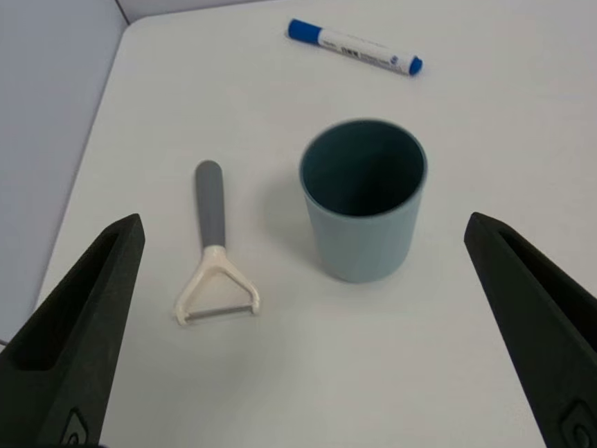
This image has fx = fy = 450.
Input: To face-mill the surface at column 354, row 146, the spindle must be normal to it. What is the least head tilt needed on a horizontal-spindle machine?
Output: 5 degrees.
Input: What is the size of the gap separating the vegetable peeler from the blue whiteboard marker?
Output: 17.4 cm.
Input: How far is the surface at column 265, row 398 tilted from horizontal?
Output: 0 degrees.
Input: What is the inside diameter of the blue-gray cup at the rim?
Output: 6.8 cm.
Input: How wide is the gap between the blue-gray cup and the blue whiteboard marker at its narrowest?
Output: 15.3 cm.
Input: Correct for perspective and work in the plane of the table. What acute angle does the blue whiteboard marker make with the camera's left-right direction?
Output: 34 degrees.
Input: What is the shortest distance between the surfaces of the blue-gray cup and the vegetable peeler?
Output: 5.9 cm.
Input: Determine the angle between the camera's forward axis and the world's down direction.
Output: 32 degrees.
